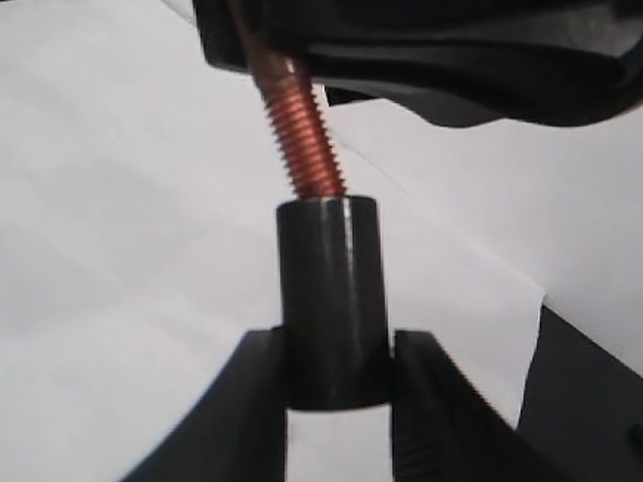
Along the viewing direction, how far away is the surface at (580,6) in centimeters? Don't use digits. twelve centimetres
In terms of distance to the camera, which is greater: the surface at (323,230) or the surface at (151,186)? the surface at (151,186)
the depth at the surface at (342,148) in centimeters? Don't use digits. seventy-three centimetres
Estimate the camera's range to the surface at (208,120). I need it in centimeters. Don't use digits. sixty-six centimetres
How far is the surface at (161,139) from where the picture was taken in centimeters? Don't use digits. sixty-one centimetres
